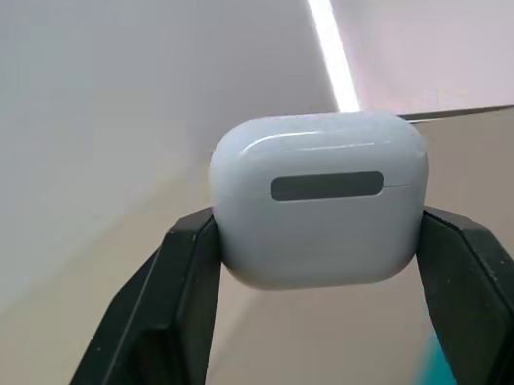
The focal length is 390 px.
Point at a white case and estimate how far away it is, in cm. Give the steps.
Location: (296, 227)
Edges: (214, 207), (424, 193)
Size in the image = √((424 - 214)² + (207 - 193)²) = 210 px
Physical size ≈ 4.7 cm
Distance = focal length × physical size / size in the image = 390 × 4.7 / 210 = 8.7 cm
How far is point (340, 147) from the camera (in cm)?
8.1
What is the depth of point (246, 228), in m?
0.086
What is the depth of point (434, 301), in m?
0.084
